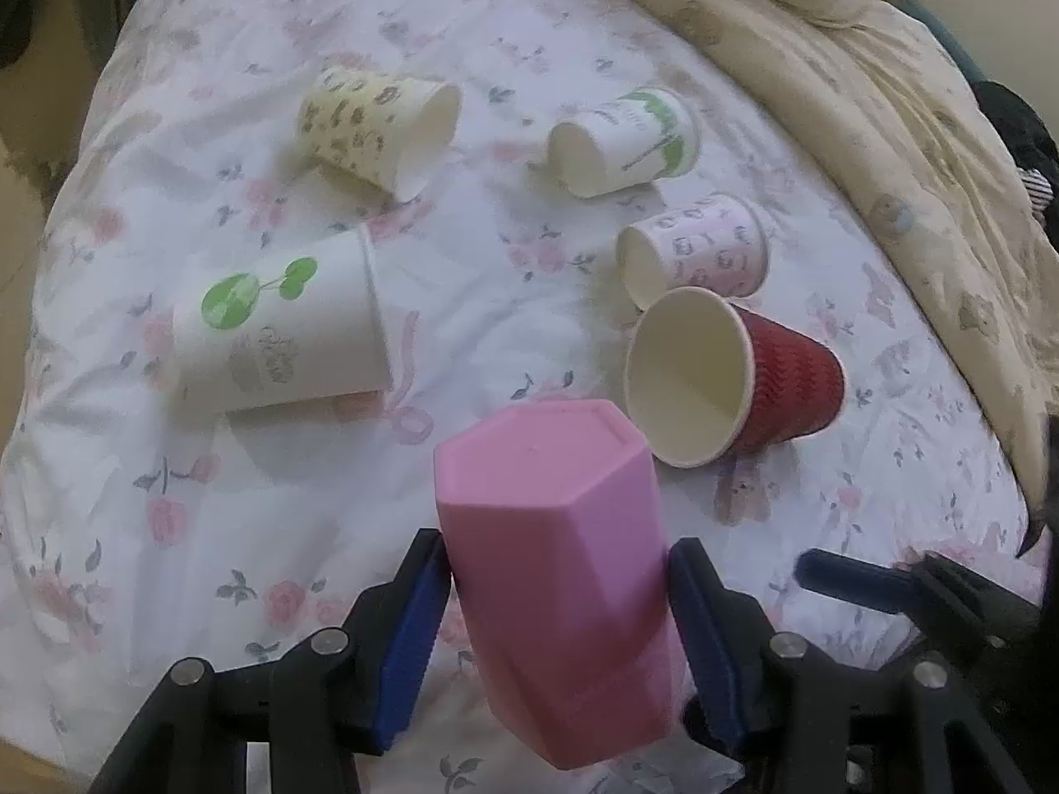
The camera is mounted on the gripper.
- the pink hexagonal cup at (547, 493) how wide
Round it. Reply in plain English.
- 5 cm wide.
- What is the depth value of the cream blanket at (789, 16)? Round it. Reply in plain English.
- Its depth is about 42 cm.
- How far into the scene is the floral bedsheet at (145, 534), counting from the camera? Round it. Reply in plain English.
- It's roughly 14 cm from the lens.
